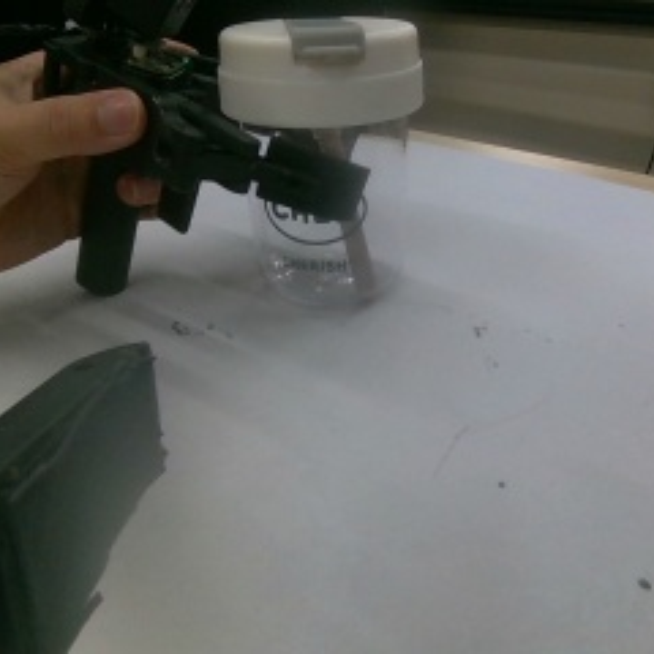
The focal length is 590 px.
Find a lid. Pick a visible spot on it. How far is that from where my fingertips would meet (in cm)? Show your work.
Where the fingertips would meet: at (424, 361), depth ≈ 11.2 cm
Lid: at (322, 69), depth ≈ 20.6 cm
Ahead = object depth − fingertip depth = 20.6 − 11.2 = 9.4 cm
Right of the fingertips ≈ -2.8 cm
Down from the fingertips ≈ -9.6 cm
Total distance = √(ahead² + right² + down²) = √(9.4² + (-2.8)² + (-9.6)²) = 13.7 cm
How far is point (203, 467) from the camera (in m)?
0.190
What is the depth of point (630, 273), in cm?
30.1
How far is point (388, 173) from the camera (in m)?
0.244
